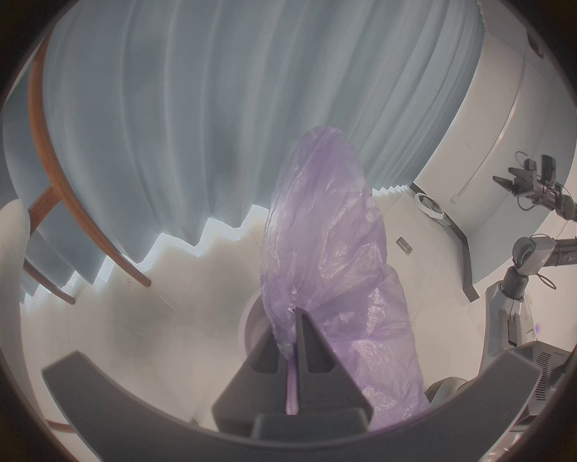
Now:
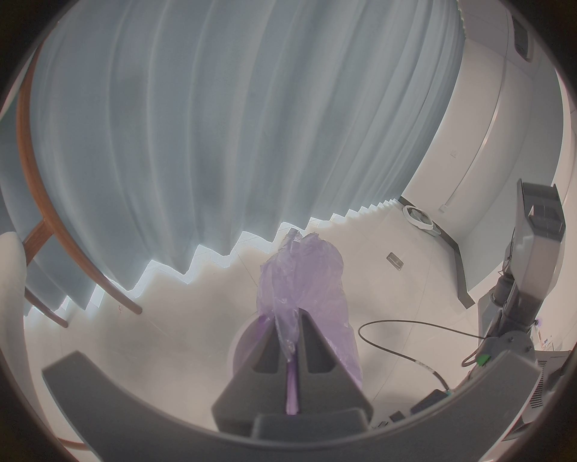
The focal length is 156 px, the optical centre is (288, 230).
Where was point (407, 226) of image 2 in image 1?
[417, 213]
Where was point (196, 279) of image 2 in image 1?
[206, 251]
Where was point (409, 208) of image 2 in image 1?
[421, 196]
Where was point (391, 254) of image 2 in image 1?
[401, 238]
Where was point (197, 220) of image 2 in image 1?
[209, 191]
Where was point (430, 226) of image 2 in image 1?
[441, 216]
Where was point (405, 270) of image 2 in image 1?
[414, 256]
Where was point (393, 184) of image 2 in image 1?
[406, 169]
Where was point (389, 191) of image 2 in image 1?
[402, 175]
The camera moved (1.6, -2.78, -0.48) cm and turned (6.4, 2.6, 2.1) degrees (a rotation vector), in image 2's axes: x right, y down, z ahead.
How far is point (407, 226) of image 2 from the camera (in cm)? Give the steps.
In image 1: (417, 213)
Lens distortion: too large to triangulate
Depth by eye ≈ 131.6 cm
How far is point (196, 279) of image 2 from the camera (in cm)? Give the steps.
In image 1: (206, 251)
Lens distortion: too large to triangulate
Depth by eye ≈ 47.4 cm
